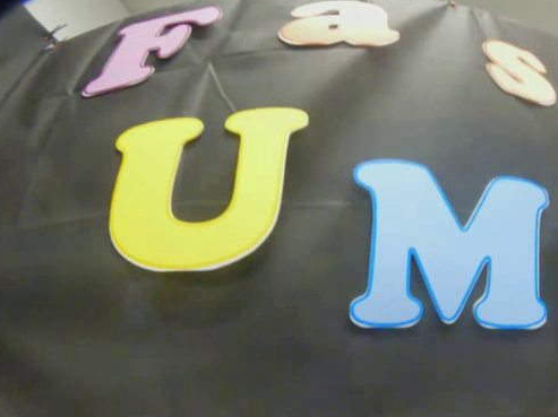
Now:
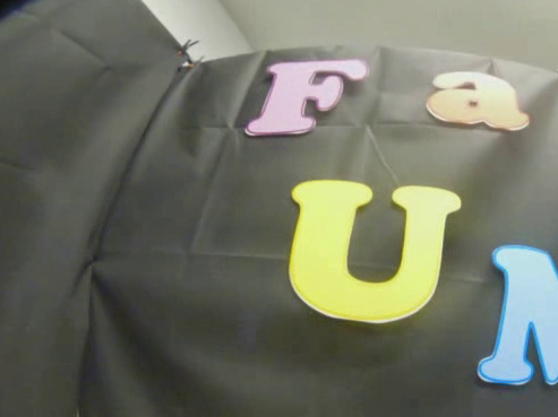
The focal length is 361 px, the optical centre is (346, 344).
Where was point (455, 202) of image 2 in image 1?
[301, 119]
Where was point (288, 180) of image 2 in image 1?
[117, 132]
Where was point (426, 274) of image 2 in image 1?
[264, 200]
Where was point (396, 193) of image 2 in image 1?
[230, 120]
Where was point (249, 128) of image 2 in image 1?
[86, 89]
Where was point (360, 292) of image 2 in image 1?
[187, 234]
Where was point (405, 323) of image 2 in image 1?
[251, 267]
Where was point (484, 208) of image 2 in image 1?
[344, 126]
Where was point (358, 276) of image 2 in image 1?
[185, 217]
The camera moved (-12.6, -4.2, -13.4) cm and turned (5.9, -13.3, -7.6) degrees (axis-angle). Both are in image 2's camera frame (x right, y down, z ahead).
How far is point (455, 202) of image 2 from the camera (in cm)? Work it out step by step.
Match in image 1: (301, 119)
Lens distortion: too large to triangulate
Estimated depth: about 67.4 cm
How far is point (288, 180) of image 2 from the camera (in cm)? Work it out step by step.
Match in image 1: (117, 132)
Lens distortion: too large to triangulate
Estimated depth: about 72.9 cm
